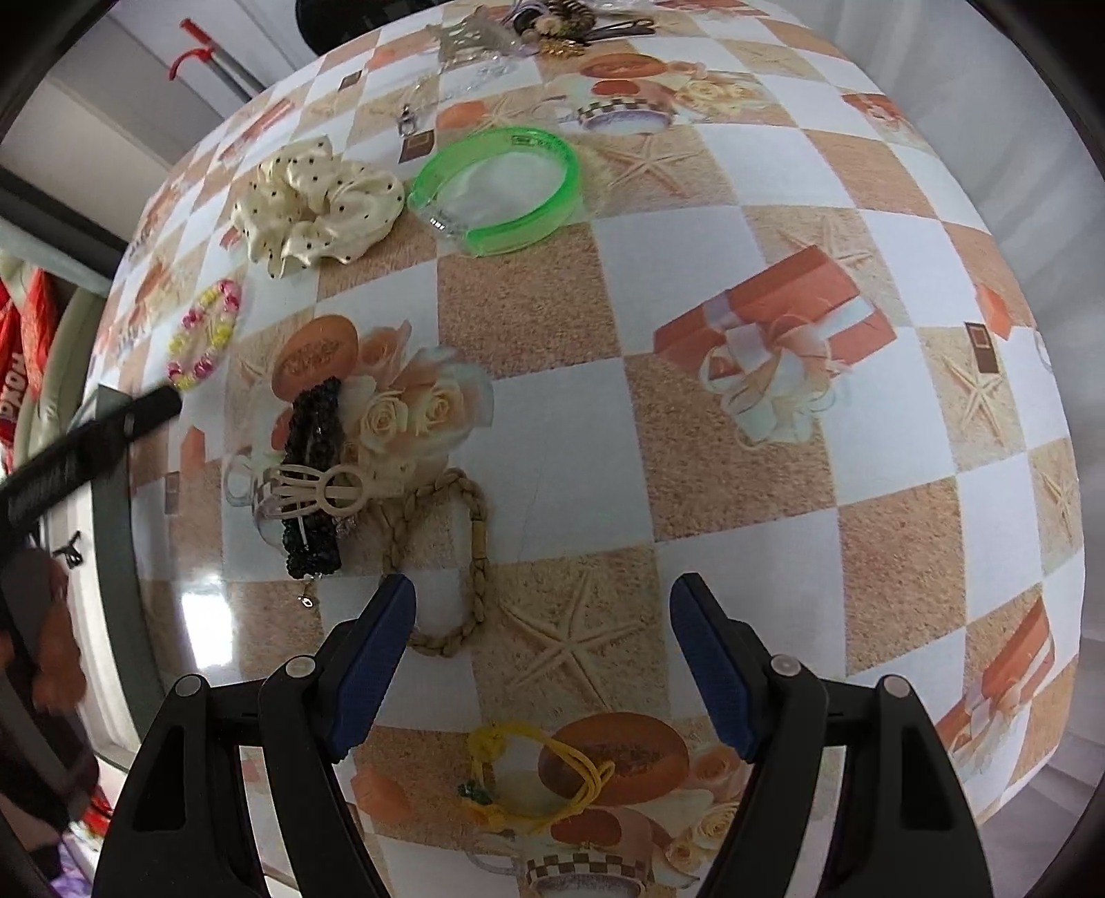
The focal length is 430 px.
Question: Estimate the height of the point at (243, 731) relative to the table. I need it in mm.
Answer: About 86 mm.

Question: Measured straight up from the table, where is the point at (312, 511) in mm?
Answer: About 19 mm.

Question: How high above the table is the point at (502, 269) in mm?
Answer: About 0 mm.

